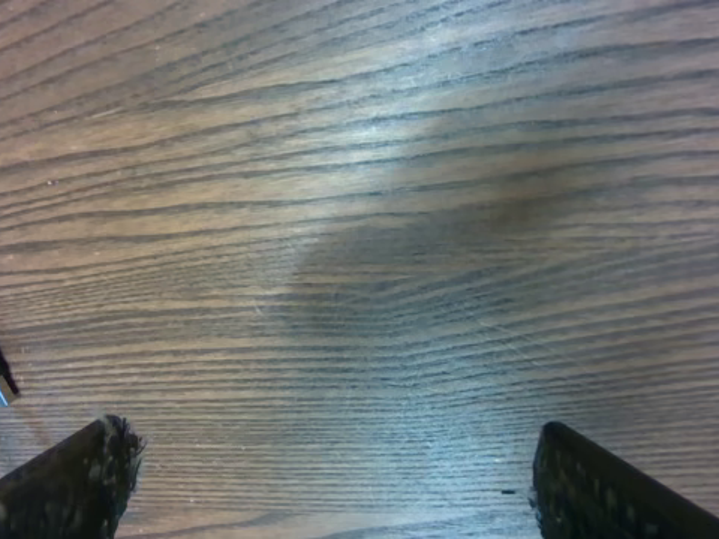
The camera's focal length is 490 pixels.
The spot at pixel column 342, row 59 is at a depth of 148 mm.
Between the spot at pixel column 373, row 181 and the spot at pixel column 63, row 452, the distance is 112 mm.
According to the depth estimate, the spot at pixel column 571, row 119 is 141 mm from the camera.
